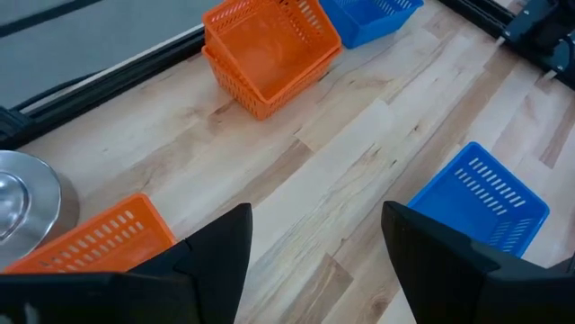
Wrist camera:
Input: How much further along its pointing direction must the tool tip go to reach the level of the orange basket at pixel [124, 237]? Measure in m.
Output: Only counting the approach direction, the orange basket at pixel [124, 237] is forward of the fingertip plane by 0.147 metres.
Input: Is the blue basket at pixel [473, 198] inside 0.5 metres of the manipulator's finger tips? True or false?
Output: True.
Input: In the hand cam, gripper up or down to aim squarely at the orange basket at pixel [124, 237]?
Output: As shown by the wrist cam, the gripper reaches the orange basket at pixel [124, 237] in aim by moving down.
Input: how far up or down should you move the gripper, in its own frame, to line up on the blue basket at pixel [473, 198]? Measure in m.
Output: In the gripper frame, the vertical correction needed to align with the blue basket at pixel [473, 198] is 0.116 metres down.
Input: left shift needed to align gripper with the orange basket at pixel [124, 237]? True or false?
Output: True.
